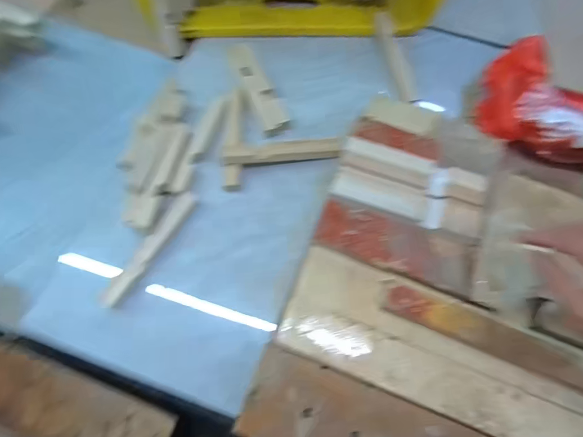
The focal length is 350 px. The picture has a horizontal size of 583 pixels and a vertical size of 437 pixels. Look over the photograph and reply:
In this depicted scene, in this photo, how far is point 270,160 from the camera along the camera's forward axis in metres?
0.433

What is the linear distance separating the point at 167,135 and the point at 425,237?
0.328m

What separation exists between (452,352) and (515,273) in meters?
0.100

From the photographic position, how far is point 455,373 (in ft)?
1.074

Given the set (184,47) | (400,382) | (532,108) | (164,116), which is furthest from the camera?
(184,47)

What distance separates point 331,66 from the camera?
1.660 ft

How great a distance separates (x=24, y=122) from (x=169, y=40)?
22.6 cm

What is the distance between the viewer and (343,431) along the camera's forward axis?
33.2 cm

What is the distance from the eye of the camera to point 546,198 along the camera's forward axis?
1.321 ft

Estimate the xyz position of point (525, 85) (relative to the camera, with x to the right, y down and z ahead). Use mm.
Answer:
(257, -145, 385)

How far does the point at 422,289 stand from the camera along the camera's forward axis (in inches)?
13.53

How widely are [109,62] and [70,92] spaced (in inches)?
2.67

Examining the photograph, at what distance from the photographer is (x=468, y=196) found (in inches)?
14.10

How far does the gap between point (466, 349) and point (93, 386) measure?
0.543 meters

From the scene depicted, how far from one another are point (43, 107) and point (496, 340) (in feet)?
2.010

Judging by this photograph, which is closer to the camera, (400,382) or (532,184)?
(400,382)

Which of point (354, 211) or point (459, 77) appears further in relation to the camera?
point (459, 77)

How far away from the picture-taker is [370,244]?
35.5 cm

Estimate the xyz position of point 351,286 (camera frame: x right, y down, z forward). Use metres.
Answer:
(0.061, 0.068, 0.351)

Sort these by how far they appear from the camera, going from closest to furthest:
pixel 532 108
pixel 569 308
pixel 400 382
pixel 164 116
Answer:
pixel 569 308
pixel 400 382
pixel 532 108
pixel 164 116

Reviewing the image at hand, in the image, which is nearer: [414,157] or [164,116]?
[414,157]

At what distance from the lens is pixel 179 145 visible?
0.442 m

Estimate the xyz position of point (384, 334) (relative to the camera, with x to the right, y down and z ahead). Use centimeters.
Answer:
(9.0, 11.2, 33.9)
